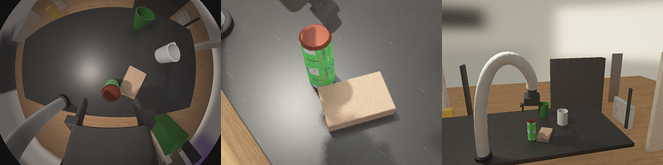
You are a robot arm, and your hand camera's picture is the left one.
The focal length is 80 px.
If I want the fingers aimed exactly at the cup seen at (x=141, y=21), how do I shift them without going forward?
right: 119 mm; up: 205 mm
how much sideways and how much vertical for the gripper to target the mug seen at (x=164, y=55)
right: 212 mm; up: 82 mm
Horizontal alignment with the box requires moving which way, left or right?
right
